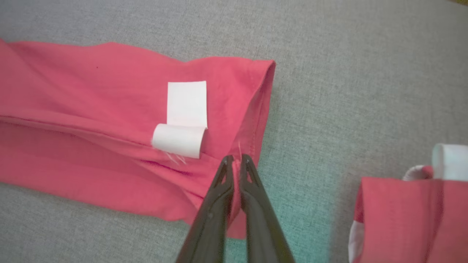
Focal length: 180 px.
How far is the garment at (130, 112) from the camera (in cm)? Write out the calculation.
Physical size ≈ 12.2 cm
Edge pixels: (119, 210), (138, 47)
Apparent size = √((138 − 119)² + (210 − 47)²) = 164 px
Depth = focal length × physical size ÷ apparent size = 180 × 12.2 ÷ 164 = 13.4 cm
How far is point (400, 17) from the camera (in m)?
0.171
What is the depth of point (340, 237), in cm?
11.8
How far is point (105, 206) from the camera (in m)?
0.124
